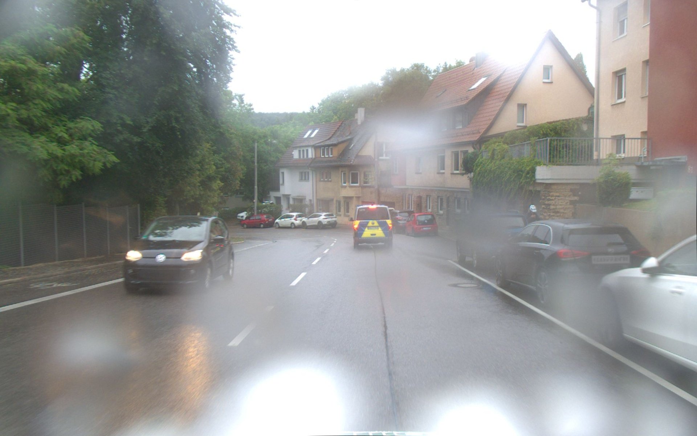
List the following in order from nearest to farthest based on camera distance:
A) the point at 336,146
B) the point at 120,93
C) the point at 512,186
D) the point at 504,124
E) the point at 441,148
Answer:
the point at 120,93, the point at 512,186, the point at 504,124, the point at 441,148, the point at 336,146

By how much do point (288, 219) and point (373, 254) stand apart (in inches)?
1530

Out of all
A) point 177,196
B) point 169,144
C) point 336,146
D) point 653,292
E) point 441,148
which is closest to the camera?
point 653,292

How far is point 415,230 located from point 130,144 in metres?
21.1

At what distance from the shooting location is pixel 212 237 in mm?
12462

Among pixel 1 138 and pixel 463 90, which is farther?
pixel 463 90

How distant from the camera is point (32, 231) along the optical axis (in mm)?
16907

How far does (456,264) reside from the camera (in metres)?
18.2

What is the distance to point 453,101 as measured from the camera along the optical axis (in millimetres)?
42538

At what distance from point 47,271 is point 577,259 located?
42.0 feet

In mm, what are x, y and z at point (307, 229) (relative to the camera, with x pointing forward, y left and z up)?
(58480, 4649, -1376)

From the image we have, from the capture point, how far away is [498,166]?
2716 centimetres

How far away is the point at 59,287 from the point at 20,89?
5.98 meters

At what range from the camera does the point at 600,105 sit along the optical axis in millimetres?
28521

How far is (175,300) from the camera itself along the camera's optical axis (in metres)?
11.1

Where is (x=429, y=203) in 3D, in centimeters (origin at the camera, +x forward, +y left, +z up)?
(4669, -602, 85)

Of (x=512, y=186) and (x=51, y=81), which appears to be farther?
(x=512, y=186)

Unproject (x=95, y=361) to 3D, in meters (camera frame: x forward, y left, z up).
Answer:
(6.15, 2.71, -1.47)

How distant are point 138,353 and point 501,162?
22349mm

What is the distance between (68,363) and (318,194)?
194 feet

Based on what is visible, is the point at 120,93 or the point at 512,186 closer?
the point at 120,93

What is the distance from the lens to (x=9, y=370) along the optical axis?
5.71 m

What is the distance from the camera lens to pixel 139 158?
1858cm
